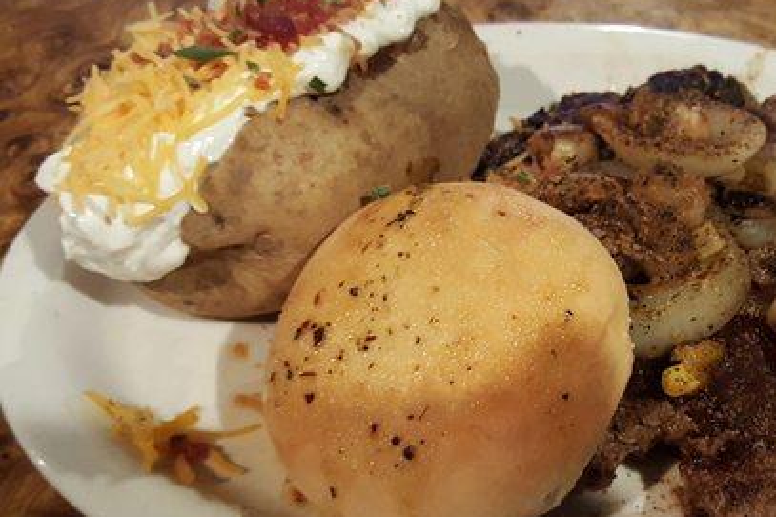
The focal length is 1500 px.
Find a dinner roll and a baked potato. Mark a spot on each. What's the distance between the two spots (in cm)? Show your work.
Dinner roll: pixel (449, 363), depth ≈ 35.6 cm
Baked potato: pixel (265, 124), depth ≈ 40.4 cm
Gap across the image ≈ 8.1 cm
Depth gap = 40.4 - 35.6 = 4.8 cm
Straight-line distance = √(gap across the image² + depth gap²) = √(8.1² + 4.8²) = 9.4 cm
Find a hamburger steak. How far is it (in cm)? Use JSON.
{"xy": [752, 388], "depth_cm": 39.3}
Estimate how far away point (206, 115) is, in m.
0.397
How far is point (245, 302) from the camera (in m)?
0.428
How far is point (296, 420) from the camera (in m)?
0.362
